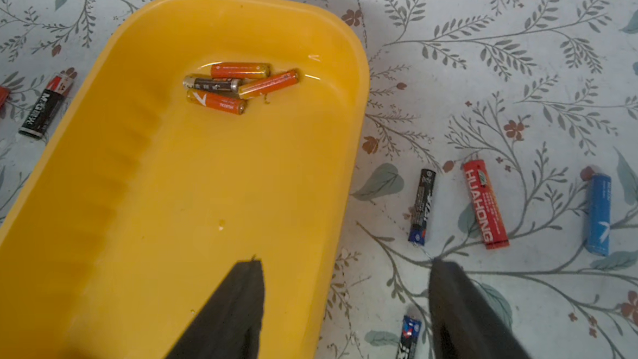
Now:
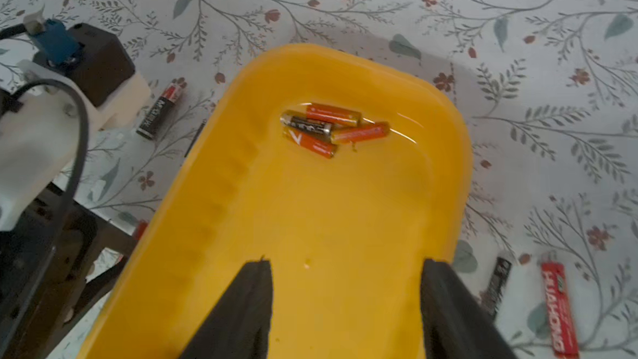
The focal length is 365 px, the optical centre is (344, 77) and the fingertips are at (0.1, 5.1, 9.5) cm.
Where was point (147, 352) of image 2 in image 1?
[38, 355]
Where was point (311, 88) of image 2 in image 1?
[212, 45]
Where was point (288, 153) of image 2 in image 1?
[195, 117]
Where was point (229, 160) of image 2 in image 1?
[125, 131]
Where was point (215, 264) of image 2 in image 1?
[120, 246]
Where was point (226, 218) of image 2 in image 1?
[128, 195]
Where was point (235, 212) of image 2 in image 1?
[139, 187]
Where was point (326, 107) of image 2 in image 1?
[232, 64]
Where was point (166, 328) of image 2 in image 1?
[62, 325]
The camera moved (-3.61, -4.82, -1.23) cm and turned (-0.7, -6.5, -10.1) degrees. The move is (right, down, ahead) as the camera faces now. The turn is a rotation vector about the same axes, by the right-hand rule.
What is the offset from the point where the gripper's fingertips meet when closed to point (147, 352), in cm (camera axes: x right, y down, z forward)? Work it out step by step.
Same point in image 1: (38, 355)
Lens distortion: small
Without the rotation = (38, 355) rotated by (0.7, 6.5, 10.1) degrees = (67, 276)
Disparity in x = 67 - 147 = -80 px
Pixels from centre = 67 - 344 = -277 px
Depth = (focal length · move right - pixels from centre · move ahead) / disparity = (365 · (-3.61) - (-277) · (-1.23)) / (-80) = (-1317.65 - 340.71) / (-80) = -1658.36 / (-80) = 20.7 cm
Right of the camera ≈ -11.1 cm
Down from the camera ≈ 14.6 cm
From the fingertips = (right, down, depth) - fingertips = (-11.1, 14.6, 20.7) - (0.1, 5.1, 9.5) = (-11.2, 9.5, 11.2) cm
Between the fingers? no
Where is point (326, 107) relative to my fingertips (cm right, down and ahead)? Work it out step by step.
Same point in image 1: (232, 64)
Lens distortion: small
Without the rotation = (232, 64) rotated by (0.7, 6.5, 10.1) degrees = (280, 45)
Disparity in y = 45 - 107 = -62 px
Pixels from centre = 45 - 77 = -32 px
Depth = (focal length · move down - pixels from centre · move ahead) / disparity = (365 · (-4.82) - (-32) · (-1.23)) / (-62) = (-1759.3 - 39.36) / (-62) = -1798.66 / (-62) = 29.0 cm
Right of the camera = (x - centre x) · depth / focal length = (326 - 344) · 29.0 / 365 = -1.4 cm
Down from the camera = (y - centre y) · depth / focal length = (107 - 77) · 29.0 / 365 = 2.4 cm
From the fingertips = (right, down, depth) - fingertips = (-1.4, 2.4, 29.0) - (0.1, 5.1, 9.5) = (-1.5, -2.7, 19.5) cm
Between the fingers? no
